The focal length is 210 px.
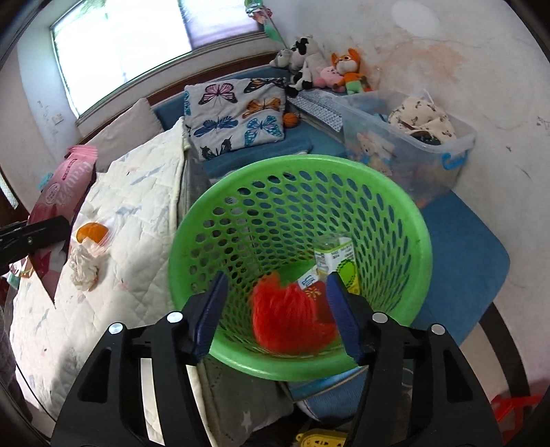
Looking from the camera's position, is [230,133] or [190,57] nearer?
[230,133]

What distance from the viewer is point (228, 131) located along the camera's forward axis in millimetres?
1018

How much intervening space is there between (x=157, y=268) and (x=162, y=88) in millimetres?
1903

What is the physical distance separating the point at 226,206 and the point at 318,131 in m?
0.89

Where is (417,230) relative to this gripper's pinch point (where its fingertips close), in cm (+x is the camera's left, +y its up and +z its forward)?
(-13.6, 2.8, 4.5)

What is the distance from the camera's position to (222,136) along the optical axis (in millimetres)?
1019

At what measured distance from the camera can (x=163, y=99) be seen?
1.16m

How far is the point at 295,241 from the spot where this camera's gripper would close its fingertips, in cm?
26.3

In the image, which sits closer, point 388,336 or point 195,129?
point 388,336

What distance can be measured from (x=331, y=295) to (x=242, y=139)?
1.02m

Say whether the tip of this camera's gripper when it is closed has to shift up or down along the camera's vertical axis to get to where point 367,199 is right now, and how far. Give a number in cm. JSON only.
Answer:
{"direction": "up", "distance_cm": 6.6}

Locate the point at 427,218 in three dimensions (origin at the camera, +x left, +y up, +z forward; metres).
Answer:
(-0.449, 0.009, 0.519)

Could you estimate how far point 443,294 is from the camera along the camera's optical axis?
369 millimetres

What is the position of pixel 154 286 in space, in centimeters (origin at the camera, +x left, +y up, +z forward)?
(13.1, -7.0, 19.3)

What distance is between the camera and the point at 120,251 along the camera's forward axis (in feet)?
0.80

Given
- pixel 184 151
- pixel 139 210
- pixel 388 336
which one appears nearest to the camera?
pixel 388 336

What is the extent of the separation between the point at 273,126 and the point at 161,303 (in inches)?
39.73

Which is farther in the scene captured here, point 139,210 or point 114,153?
point 114,153

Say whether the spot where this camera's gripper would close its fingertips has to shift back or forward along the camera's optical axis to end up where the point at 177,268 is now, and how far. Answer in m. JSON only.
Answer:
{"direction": "forward", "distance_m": 0.065}

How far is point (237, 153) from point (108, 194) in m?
0.70

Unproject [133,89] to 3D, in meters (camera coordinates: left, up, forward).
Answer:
(1.273, 1.175, 1.287)

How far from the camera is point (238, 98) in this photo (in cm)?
100.9

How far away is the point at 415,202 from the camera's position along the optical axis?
1.709 feet

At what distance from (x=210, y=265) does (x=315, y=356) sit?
6.98 inches

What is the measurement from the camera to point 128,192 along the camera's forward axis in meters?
0.36

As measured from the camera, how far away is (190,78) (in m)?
1.15

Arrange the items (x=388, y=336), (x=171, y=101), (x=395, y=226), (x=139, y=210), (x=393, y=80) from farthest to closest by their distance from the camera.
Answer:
(x=171, y=101) → (x=393, y=80) → (x=139, y=210) → (x=395, y=226) → (x=388, y=336)
